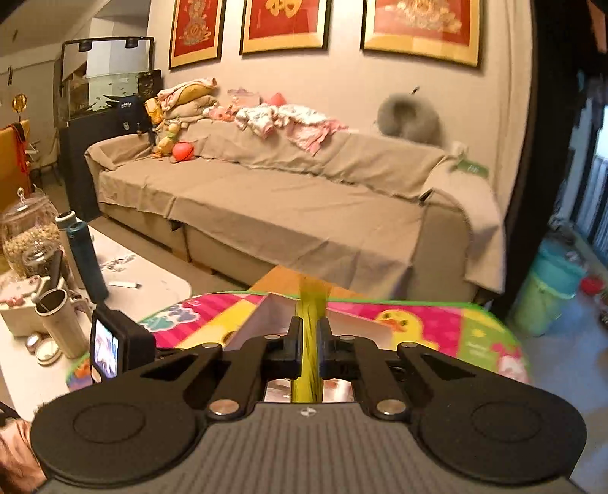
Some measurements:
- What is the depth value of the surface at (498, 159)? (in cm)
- In camera coordinates, the surface at (498, 159) has a depth of 94.4 cm.
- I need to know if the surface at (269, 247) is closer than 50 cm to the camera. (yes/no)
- No
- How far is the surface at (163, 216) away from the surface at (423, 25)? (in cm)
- The 3D distance between the surface at (163, 216) and the surface at (423, 25) comes to 179.1 cm.
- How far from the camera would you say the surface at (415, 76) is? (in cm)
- The estimated depth of the surface at (415, 76) from the camera is 126.1 cm.
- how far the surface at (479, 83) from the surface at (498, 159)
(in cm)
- A string stretched from the surface at (479, 83) to the surface at (498, 159) would measure 55.7 cm.
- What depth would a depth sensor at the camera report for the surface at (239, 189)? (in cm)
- In this image, the depth of the surface at (239, 189) is roughly 130.0 cm.
